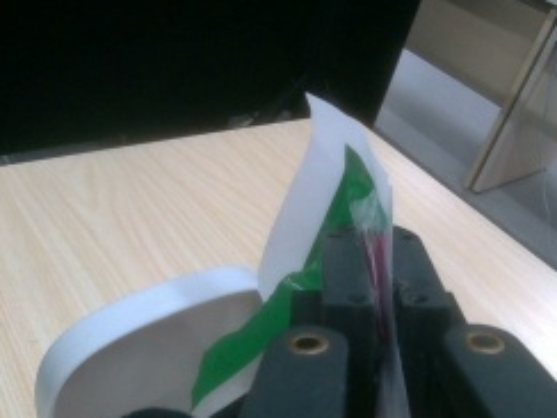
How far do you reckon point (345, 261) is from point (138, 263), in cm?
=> Approximately 31.7 cm
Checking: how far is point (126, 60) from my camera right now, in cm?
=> Approximately 96.0 cm
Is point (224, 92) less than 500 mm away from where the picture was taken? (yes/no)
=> No
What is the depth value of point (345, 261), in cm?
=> Approximately 9.3 cm
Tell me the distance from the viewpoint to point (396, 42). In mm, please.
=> Approximately 1328 mm
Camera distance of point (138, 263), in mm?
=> Approximately 386 mm
